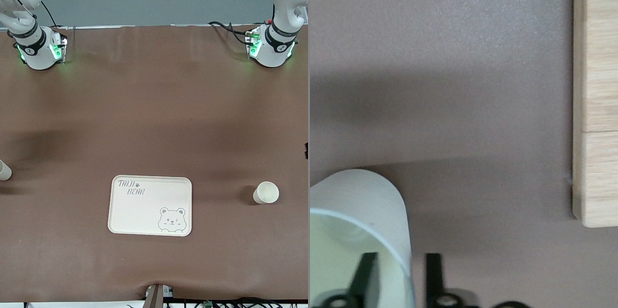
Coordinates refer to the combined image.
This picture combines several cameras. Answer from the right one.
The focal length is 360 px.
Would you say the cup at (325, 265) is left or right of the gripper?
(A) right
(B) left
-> (B) left
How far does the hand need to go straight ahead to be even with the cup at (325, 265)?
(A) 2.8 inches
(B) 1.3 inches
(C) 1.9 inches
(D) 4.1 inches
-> (B) 1.3 inches
